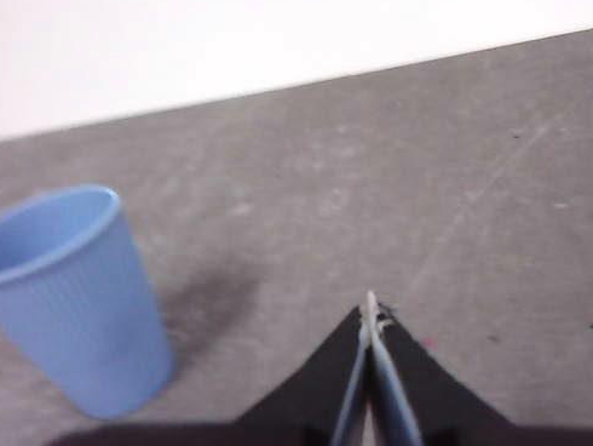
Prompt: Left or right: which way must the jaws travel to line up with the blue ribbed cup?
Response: Left

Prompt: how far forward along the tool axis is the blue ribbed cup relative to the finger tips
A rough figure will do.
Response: Approximately 101 mm

